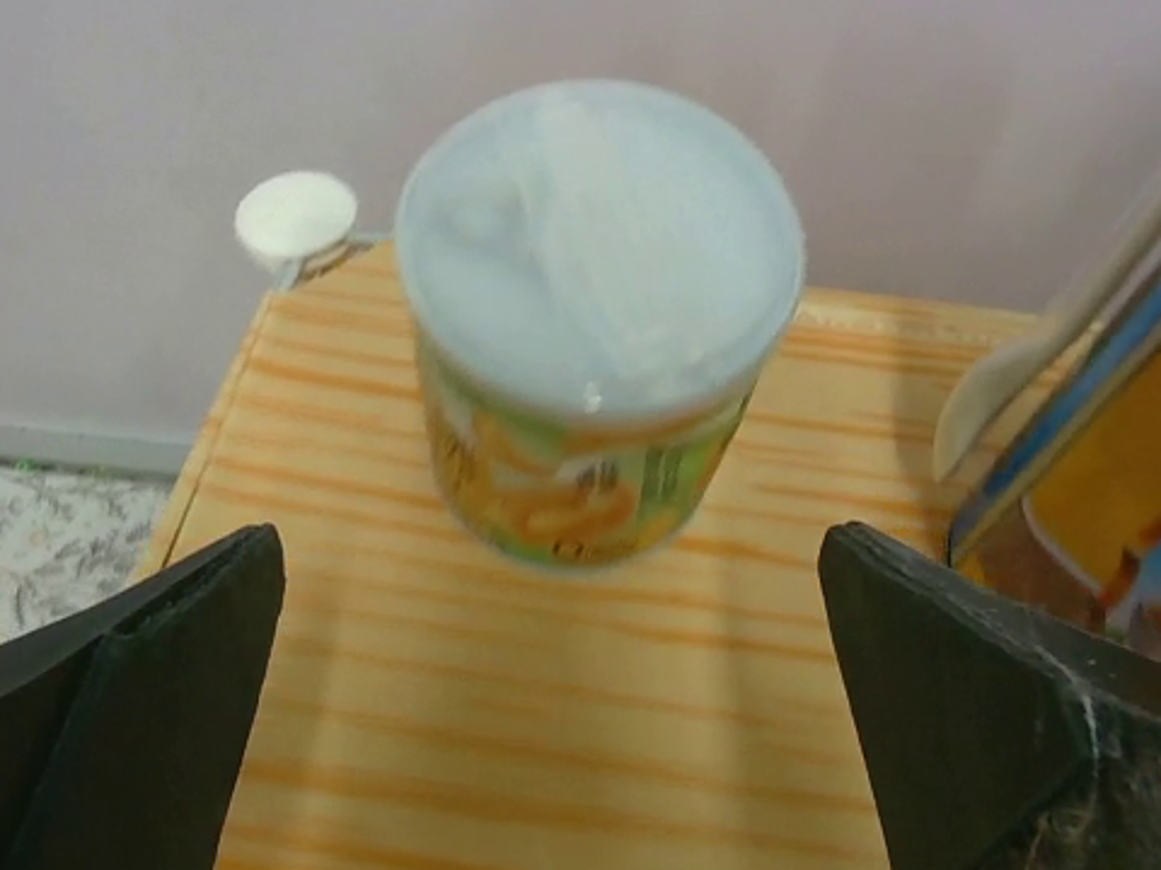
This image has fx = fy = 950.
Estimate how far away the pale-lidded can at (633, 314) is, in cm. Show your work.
Actual span ≈ 6.9 cm
Edge pixels: (417, 352), (801, 285)
Span in pixels = sqrt((801 - 417)^2 + (352 - 285)^2) = 390 px
Distance = focal length * actual span / span in pixels = 950 * 6.9 / 390 = 16.8 cm
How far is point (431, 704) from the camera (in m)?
0.21
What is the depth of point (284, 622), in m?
0.21
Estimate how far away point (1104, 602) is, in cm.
17.9
